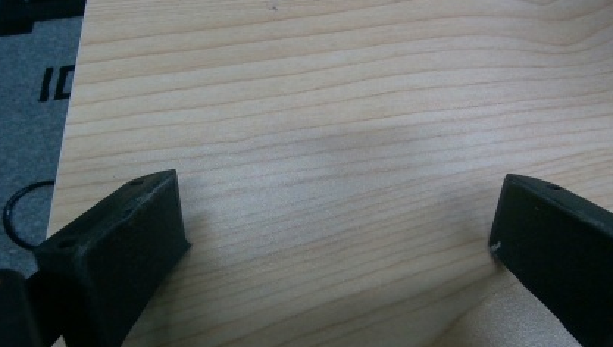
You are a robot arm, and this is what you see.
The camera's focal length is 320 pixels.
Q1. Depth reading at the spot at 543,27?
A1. approximately 14.3 centimetres

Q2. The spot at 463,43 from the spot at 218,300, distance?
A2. approximately 14.2 centimetres

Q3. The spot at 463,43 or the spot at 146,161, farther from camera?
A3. the spot at 463,43

